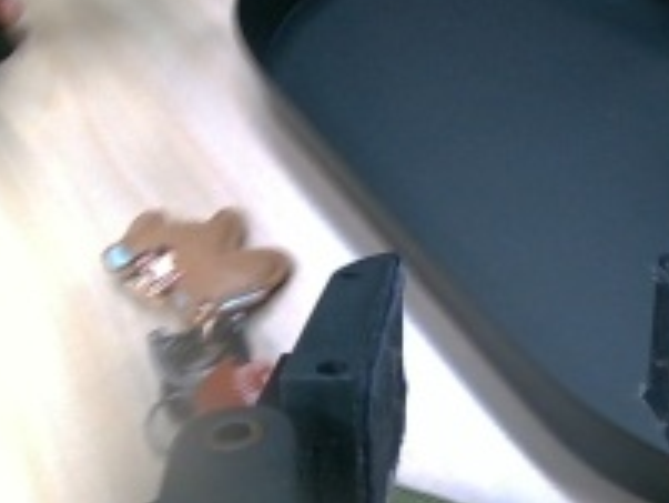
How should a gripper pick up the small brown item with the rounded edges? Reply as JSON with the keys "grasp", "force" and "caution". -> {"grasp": "close the jaws on opposite edges of the brown part", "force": "light", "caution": "other small parts seem to be attached, so lift slowly and keep them from snagging"}
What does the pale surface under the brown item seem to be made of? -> It looks like light-coloured wood or a wood-look laminate.
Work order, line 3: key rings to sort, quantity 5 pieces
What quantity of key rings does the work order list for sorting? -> The work order lists 5 pieces.
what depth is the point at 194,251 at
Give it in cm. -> 23.3
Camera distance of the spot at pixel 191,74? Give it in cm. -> 30.0
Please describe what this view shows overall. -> A small brown item with rounded lobes lies on a pale surface, with darker and reddish parts next to it. A large dark tray or container with a rounded corner fills much of the right side. Black gripper parts show at the bottom and right edge, and the picture is somewhat blurry.
